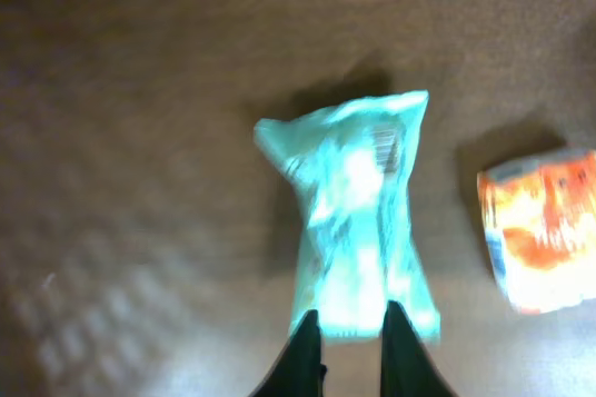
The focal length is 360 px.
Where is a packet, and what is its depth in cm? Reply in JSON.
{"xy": [542, 192], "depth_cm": 17.1}
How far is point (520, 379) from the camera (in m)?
0.229
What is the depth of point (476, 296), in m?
0.215
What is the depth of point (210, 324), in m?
0.236
